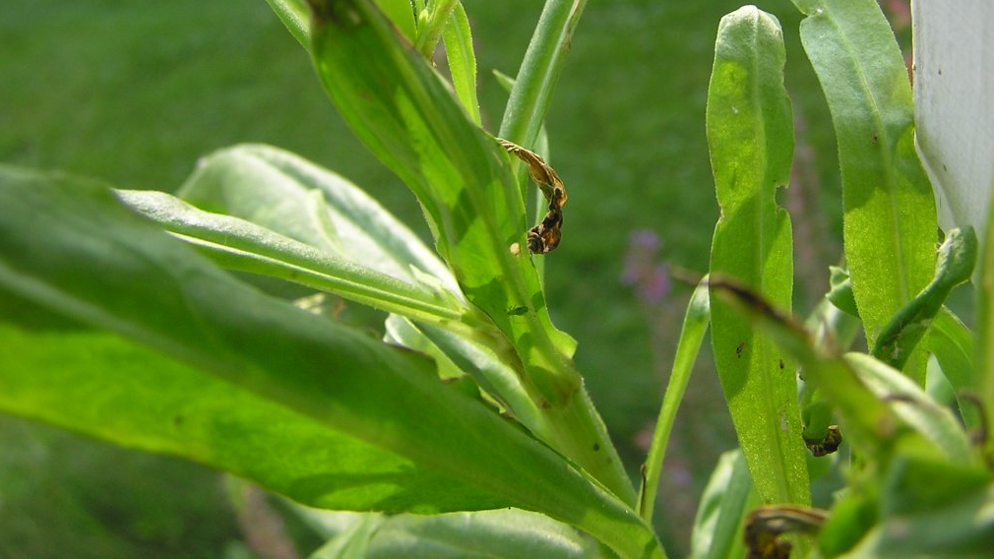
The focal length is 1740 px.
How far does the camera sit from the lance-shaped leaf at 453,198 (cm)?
I'd say 21.0 cm.

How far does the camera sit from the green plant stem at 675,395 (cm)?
I'd say 24.7 cm.

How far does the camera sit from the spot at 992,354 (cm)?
I'd say 16.7 cm.

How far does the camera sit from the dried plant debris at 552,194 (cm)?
I'd say 22.8 cm.

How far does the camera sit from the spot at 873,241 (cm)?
I'd say 22.8 cm.

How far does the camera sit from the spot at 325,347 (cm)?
I'd say 18.7 cm.

